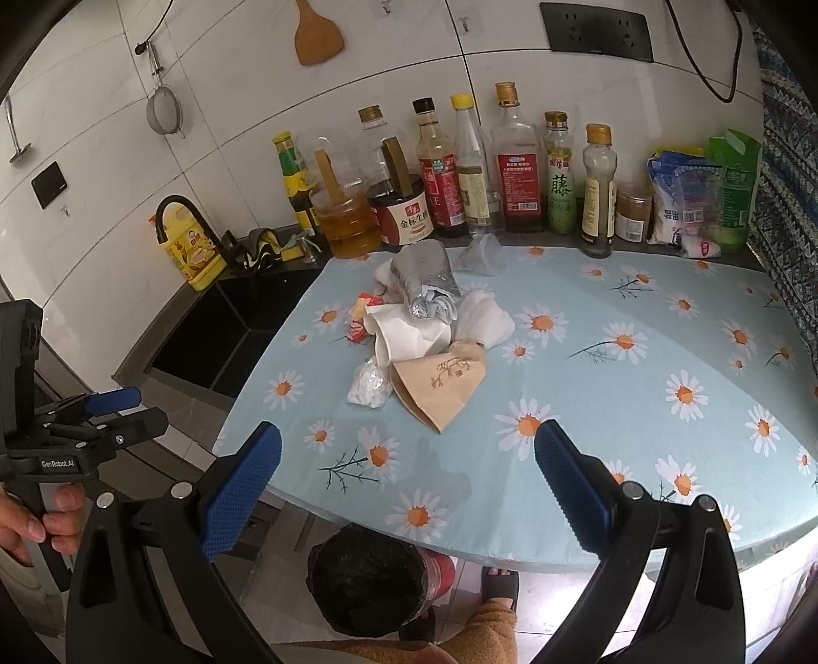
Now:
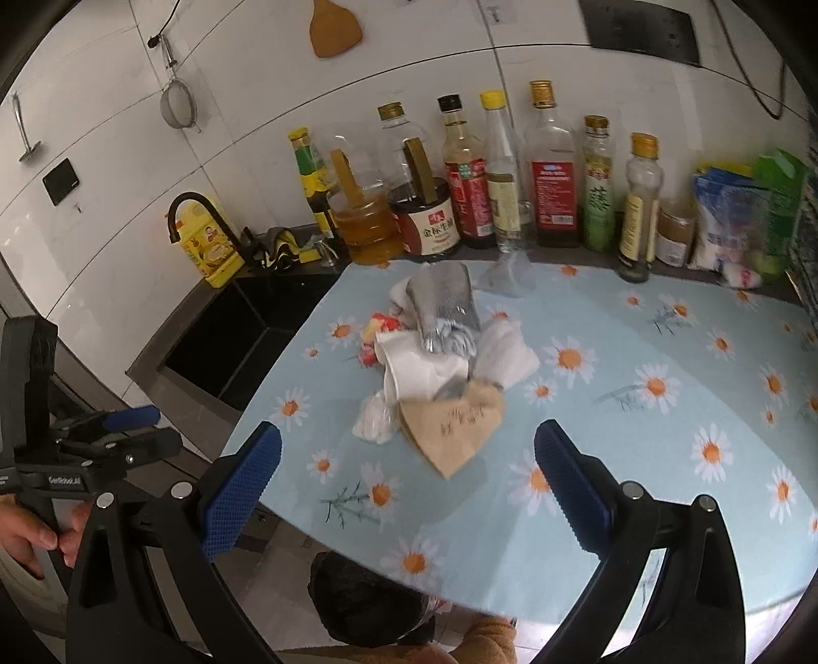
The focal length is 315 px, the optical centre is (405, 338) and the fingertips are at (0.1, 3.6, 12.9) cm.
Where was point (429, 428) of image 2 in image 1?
[421, 383]
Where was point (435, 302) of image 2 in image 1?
[418, 273]
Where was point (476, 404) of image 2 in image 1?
[462, 358]
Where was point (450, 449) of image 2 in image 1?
[441, 402]
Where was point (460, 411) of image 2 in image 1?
[447, 364]
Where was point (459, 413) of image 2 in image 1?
[447, 366]
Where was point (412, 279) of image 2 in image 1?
[395, 259]
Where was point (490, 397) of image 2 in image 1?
[474, 352]
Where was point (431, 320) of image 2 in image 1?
[417, 288]
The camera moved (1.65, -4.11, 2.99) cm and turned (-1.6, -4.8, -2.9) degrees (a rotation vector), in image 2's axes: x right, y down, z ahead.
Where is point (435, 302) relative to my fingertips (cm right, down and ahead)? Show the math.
Match in image 1: (418, 273)
Lens distortion: small
Without the rotation = (418, 273) rotated by (1.6, 4.8, 2.9) degrees = (448, 265)
Shift in y = 265 - 302 = -37 px
Pixels from centre = 265 - 338 = -73 px
Depth = (focal length * move down - pixels from centre * move ahead) / shift = (315 * (-4.11) - (-73) * 2.99) / (-37) = (-1294.65 - (-218.27)) / (-37) = -1076.38 / (-37) = 29.1 cm
Right of the camera = (x - centre x) * depth / focal length = (435 - 405) * 29.1 / 315 = 2.8 cm
Down from the camera = (y - centre y) * depth / focal length = (302 - 338) * 29.1 / 315 = -3.3 cm
Offset = (right, down, depth) - fingertips = (2.8, -3.3, 29.1) - (0.1, 3.6, 12.9) = (2.7, -6.9, 16.2) cm
Is that point where the fingertips would close? no
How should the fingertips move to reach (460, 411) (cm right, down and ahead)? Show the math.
Match in image 1: (447, 364)
Lens distortion: small
Without the rotation = (447, 364) rotated by (1.6, 4.8, 2.9) degrees = (473, 358)
Shift in y = 358 - 411 = -53 px
Pixels from centre = 358 - 338 = 20 px
Depth = (focal length * move down - pixels from centre * move ahead) / shift = (315 * (-4.11) - 20 * 2.99) / (-53) = (-1294.65 - 59.8) / (-53) = -1354.45 / (-53) = 25.6 cm
Right of the camera ≈ 4.6 cm
Down from the camera ≈ 6.1 cm
Offset = (right, down, depth) - fingertips = (4.6, 6.1, 25.6) - (0.1, 3.6, 12.9) = (4.5, 2.5, 12.7) cm
Is that point where the fingertips would close? no
